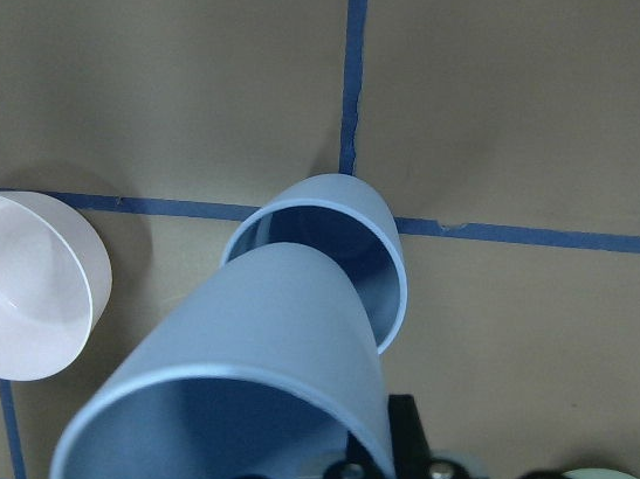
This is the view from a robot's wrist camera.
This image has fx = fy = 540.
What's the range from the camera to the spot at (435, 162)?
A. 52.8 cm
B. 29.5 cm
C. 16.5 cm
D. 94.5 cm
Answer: B. 29.5 cm
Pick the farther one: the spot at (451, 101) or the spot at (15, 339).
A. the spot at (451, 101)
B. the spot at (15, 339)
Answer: B. the spot at (15, 339)
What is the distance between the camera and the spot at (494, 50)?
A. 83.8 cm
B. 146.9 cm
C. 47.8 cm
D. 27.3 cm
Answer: D. 27.3 cm
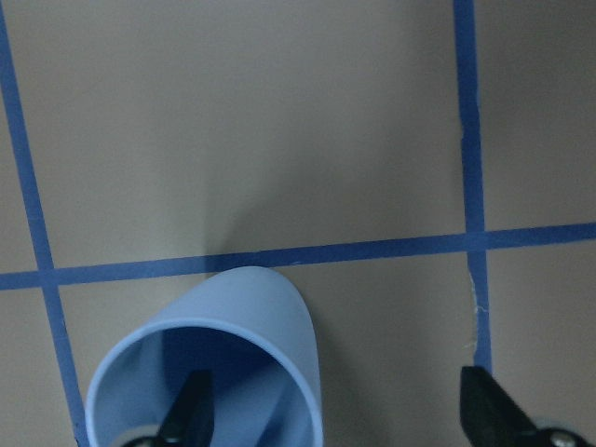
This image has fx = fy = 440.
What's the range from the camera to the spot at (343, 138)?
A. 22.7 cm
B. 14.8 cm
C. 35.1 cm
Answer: A. 22.7 cm
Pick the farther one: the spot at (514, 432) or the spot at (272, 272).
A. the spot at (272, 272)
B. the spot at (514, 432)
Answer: A. the spot at (272, 272)
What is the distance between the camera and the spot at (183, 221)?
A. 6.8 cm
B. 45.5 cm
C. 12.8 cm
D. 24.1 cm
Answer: D. 24.1 cm
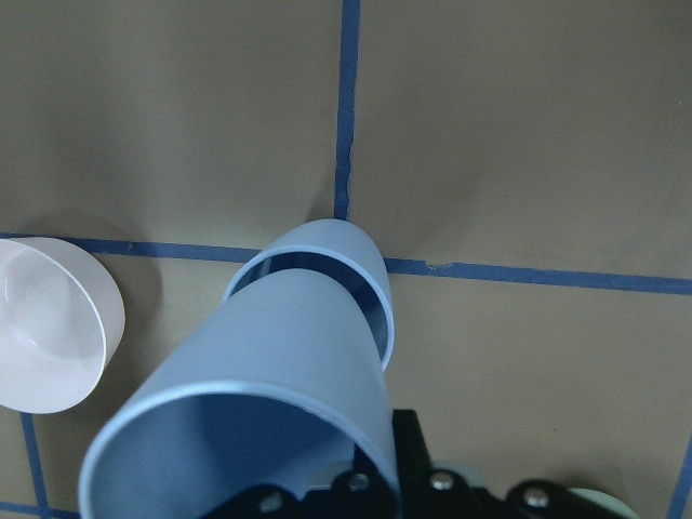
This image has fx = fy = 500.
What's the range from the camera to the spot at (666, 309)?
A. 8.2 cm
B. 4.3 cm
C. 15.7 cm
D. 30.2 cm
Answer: D. 30.2 cm
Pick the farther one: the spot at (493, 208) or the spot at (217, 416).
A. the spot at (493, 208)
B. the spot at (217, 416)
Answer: A. the spot at (493, 208)
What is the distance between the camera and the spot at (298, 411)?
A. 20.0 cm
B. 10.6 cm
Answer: A. 20.0 cm
